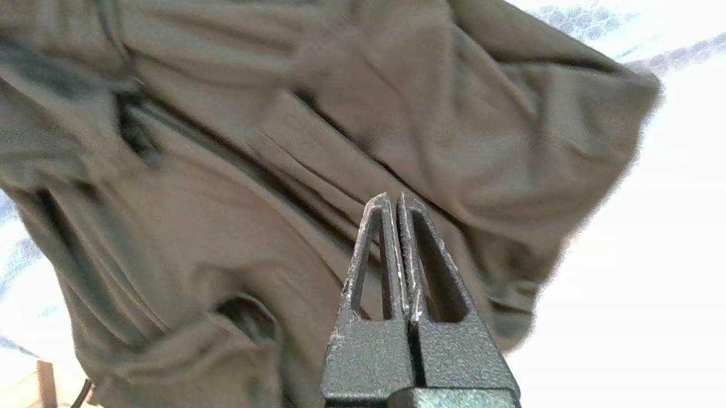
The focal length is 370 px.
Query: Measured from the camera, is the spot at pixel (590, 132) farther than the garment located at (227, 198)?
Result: no
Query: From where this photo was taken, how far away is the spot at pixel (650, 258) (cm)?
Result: It's roughly 19 cm from the lens.
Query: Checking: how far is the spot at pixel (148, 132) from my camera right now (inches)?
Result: Depth: 9 in.
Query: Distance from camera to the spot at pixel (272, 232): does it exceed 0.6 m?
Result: no
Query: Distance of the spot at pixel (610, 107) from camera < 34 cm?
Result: yes
